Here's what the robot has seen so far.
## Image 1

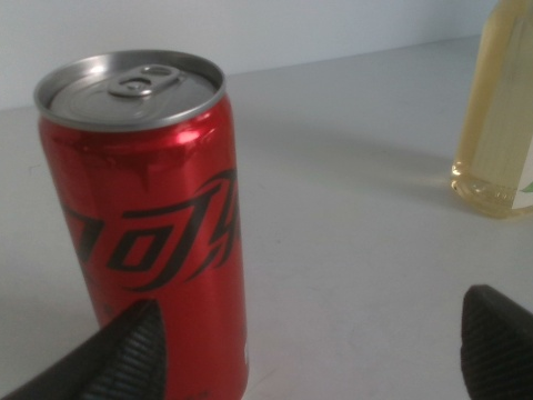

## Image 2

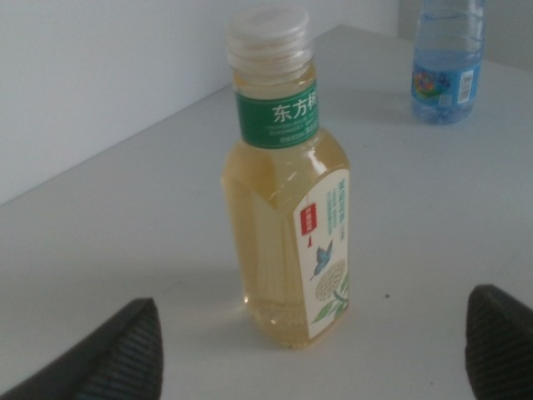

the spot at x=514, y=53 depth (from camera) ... 0.71 m
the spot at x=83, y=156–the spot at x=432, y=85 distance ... 0.36 m
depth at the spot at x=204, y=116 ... 0.58 m
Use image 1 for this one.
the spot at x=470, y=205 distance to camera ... 0.35 m
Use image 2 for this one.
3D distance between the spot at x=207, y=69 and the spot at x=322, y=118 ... 0.15 m
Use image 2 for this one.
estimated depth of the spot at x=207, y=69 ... 0.60 m
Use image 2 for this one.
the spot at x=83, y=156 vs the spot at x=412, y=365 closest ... the spot at x=412, y=365
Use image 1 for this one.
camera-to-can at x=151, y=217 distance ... 0.14 m
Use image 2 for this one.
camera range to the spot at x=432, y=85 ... 0.49 m
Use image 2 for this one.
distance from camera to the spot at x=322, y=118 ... 0.55 m
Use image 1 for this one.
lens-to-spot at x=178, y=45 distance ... 0.51 m
